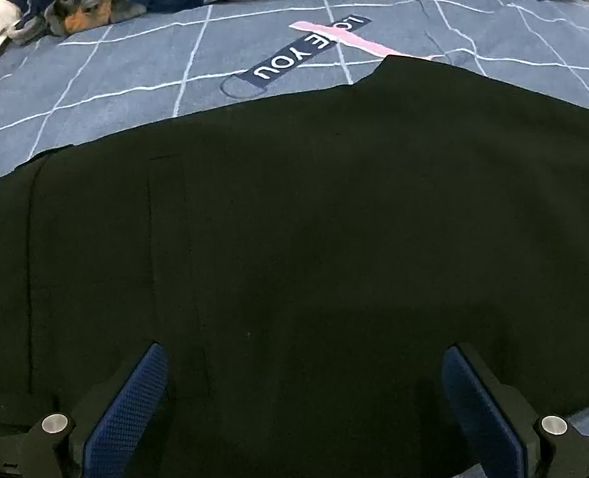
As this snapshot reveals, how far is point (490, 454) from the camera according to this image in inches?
2.85

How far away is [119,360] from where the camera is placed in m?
0.132

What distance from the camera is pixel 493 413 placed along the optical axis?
7.4cm

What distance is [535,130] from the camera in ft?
0.674

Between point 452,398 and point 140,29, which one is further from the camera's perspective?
point 140,29

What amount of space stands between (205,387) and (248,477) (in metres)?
0.036

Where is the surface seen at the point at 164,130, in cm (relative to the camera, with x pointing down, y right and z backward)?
(-5.6, -6.7, -18.5)

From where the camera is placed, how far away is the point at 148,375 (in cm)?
9.8

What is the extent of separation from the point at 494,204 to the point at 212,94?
0.199m

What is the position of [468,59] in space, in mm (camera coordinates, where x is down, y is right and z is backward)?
(-153, 147, -274)

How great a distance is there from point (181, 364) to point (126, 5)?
0.405 m

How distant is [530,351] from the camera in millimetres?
131

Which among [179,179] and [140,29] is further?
[140,29]

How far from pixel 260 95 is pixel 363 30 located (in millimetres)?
131

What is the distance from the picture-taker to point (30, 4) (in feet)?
1.270

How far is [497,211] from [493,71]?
0.568 ft

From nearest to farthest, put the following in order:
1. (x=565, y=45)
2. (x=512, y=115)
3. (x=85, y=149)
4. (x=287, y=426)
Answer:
(x=287, y=426) → (x=85, y=149) → (x=512, y=115) → (x=565, y=45)

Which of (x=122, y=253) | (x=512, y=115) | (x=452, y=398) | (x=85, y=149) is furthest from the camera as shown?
(x=512, y=115)

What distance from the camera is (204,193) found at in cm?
16.7

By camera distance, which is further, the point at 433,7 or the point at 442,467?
the point at 433,7

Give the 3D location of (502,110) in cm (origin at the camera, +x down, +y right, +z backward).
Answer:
(-8.5, 13.6, -21.4)

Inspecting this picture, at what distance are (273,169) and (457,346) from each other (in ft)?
0.376

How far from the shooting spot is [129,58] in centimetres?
30.2
